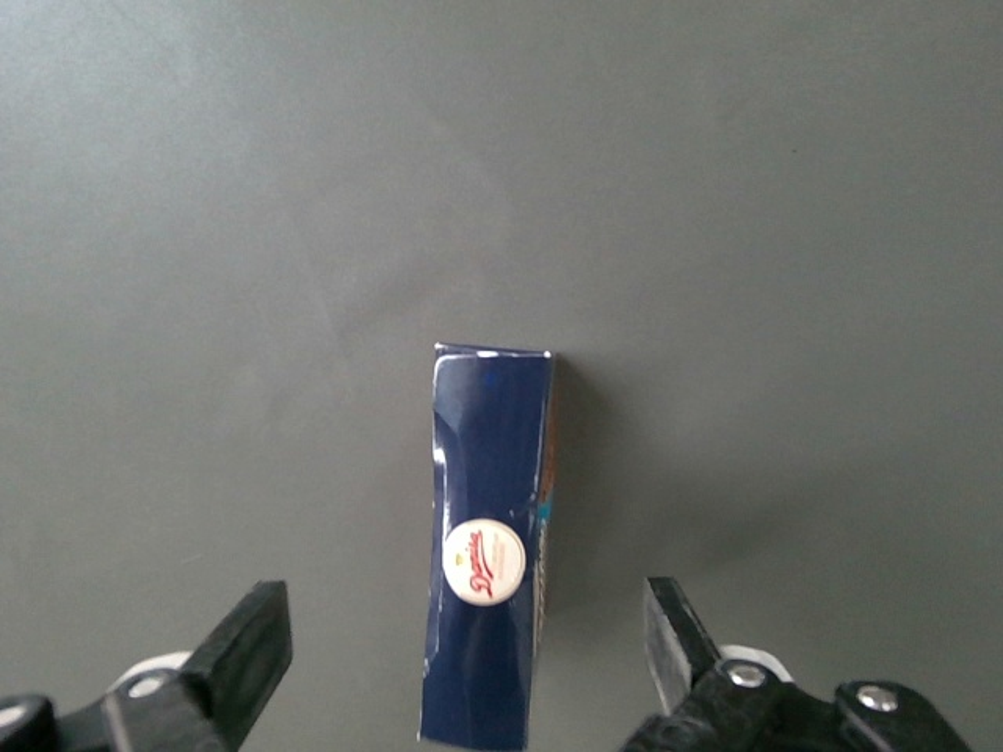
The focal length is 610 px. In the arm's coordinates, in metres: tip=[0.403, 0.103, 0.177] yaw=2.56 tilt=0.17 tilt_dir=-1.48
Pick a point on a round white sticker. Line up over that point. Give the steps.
Round white sticker: at (481, 552)
Going straight down, the gripper lands at: (481, 537)
Gap right in the image ≈ 0.001 m
Gap up in the image ≈ -0.004 m
Image right, in the arm's axes = (cos(yaw), sin(yaw)) = (cos(2.56), sin(2.56)) = (-0.836, 0.549)
Image up, in the arm's axes = (-sin(yaw), cos(yaw)) = (-0.549, -0.836)
Move = gap right × image right + gap up × image up = 0.001 × (-0.836, 0.549) + (-0.004) × (-0.549, -0.836) = (0.001, 0.004) m
Target = tip + move = (0.403, 0.103) + (0.001, 0.004) = (0.404, 0.107) m
Length of the move = √(0.001² + 0.004²) = 0.004 m
Lined up to begin with (within 0.02 m)? 0.004 < 0.02, so yes
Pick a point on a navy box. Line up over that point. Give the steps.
Navy box: at (492, 395)
Going straight down, the gripper lands at: (481, 537)
Gap right in the image ≈ 0.005 m
Gap up in the image ≈ 0.047 m
Image right, in the arm's axes = (cos(yaw), sin(yaw)) = (cos(2.56), sin(2.56)) = (-0.836, 0.549)
Image up, in the arm's axes = (-sin(yaw), cos(yaw)) = (-0.549, -0.836)
Move = gap right × image right + gap up × image up = 0.005 × (-0.836, 0.549) + 0.047 × (-0.549, -0.836) = (-0.030, -0.037) m
Target = tip + move = (0.403, 0.103) + (-0.030, -0.037) = (0.373, 0.066) m
Length of the move = √((-0.030)² + (-0.037)²) = 0.048 m
Lined up to begin with (within 0.02 m)? 0.048 ≥ 0.02, so no
